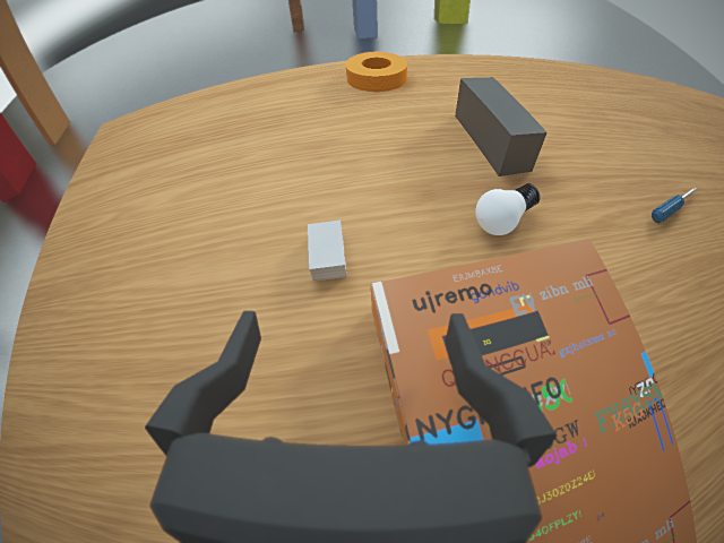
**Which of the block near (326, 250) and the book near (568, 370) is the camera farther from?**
The block

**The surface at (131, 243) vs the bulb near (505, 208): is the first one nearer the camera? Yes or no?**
No

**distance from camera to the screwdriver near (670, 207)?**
Roughly 219 mm

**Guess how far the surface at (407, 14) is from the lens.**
Roughly 2103 mm

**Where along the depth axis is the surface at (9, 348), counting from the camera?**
Roughly 847 mm

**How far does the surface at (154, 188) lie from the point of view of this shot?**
Roughly 271 mm

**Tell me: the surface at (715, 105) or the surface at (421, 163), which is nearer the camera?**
The surface at (421, 163)

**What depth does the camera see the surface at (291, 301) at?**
Roughly 207 mm

